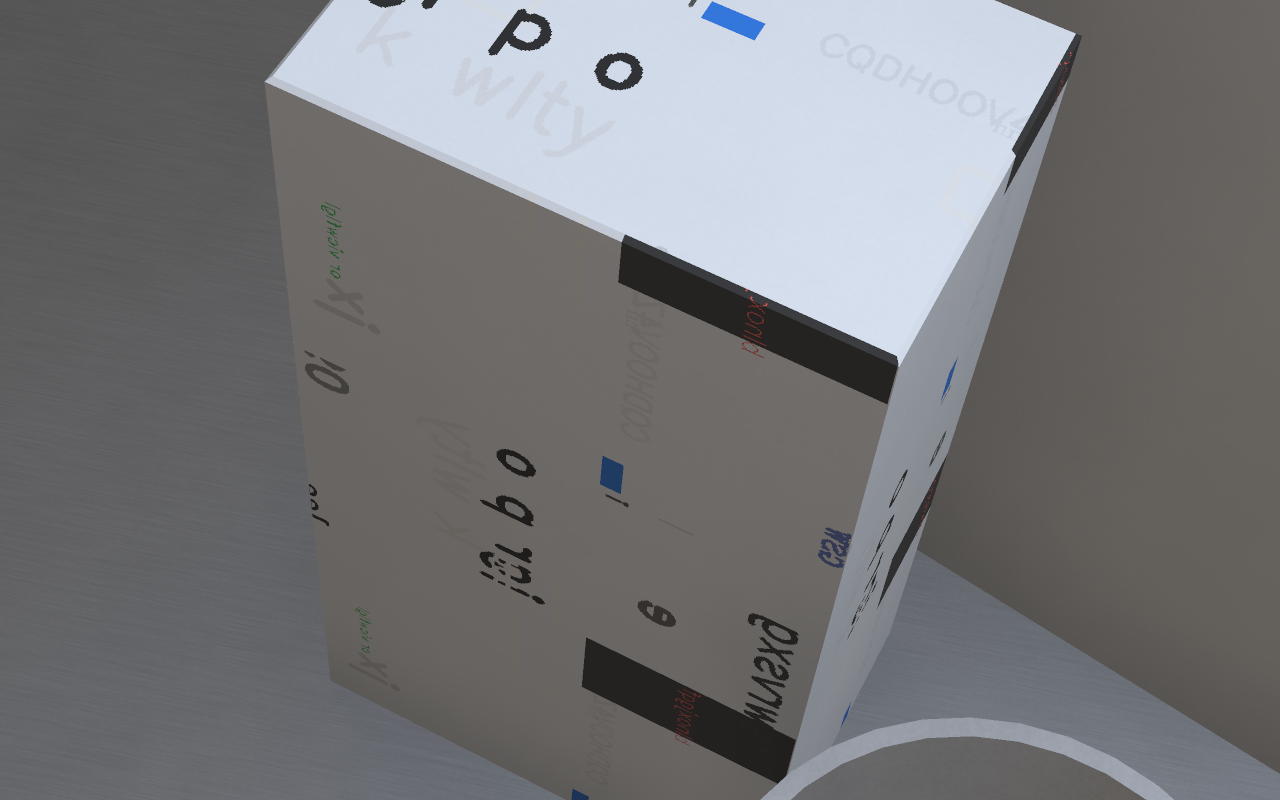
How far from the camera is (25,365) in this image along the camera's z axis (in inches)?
19.71

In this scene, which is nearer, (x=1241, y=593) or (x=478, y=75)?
(x=478, y=75)

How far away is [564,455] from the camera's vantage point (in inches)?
13.88

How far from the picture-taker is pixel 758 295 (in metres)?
0.30

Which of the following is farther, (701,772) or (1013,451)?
(1013,451)

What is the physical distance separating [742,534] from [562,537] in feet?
0.13

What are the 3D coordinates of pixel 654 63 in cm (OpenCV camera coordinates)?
(0.2, -4.5, 31.9)

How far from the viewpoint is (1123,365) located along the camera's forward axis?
40.6 centimetres

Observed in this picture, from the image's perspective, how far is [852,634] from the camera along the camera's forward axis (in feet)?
1.31

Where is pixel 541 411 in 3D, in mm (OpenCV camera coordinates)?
(-14, 2, 346)

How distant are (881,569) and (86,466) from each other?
7.09 inches

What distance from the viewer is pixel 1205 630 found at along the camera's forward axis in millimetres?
447

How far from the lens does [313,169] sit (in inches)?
12.80

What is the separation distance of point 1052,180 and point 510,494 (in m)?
0.10

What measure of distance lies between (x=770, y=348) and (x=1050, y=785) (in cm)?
8.9

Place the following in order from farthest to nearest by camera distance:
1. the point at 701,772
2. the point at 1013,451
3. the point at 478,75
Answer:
the point at 1013,451 → the point at 701,772 → the point at 478,75

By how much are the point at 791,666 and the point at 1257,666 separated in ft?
0.39

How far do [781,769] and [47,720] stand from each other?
0.15 meters

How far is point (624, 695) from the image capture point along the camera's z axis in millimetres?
406

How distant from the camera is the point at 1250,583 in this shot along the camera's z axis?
1.405 ft

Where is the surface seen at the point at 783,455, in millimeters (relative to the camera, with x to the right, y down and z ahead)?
(20, 8, 324)

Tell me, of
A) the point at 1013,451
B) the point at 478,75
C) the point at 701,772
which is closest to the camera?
the point at 478,75

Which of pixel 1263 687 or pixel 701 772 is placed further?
pixel 1263 687
